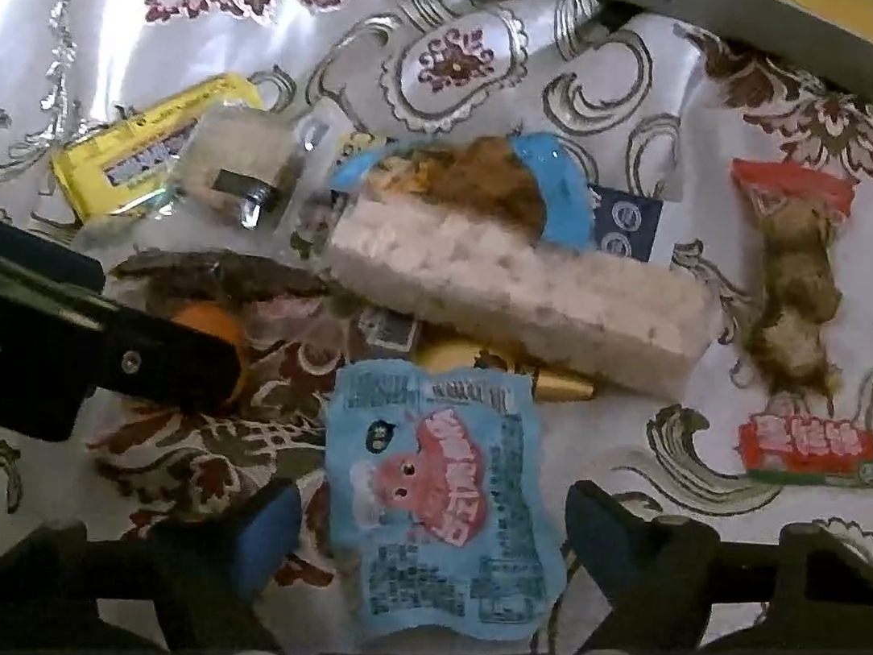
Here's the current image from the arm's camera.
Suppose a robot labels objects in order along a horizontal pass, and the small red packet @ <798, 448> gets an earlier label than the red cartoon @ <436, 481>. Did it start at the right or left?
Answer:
Right
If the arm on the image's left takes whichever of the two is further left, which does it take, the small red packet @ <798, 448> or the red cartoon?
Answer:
The red cartoon
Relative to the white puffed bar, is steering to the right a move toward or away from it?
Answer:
Toward
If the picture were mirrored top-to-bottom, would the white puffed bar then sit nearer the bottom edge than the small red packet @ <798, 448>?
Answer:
Yes
